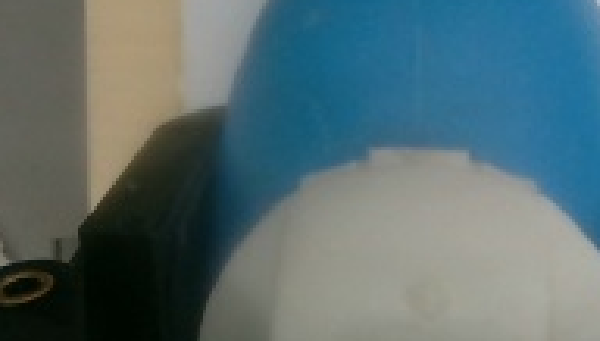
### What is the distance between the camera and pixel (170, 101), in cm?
Roughly 49.2cm from the viewpoint.

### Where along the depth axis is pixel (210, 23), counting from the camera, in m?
About 0.470m from the camera.

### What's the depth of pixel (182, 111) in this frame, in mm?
I'd say 478mm.

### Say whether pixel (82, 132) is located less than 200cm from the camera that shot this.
yes

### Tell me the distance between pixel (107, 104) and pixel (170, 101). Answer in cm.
Straight line: 5.1cm.

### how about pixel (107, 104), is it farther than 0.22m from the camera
yes

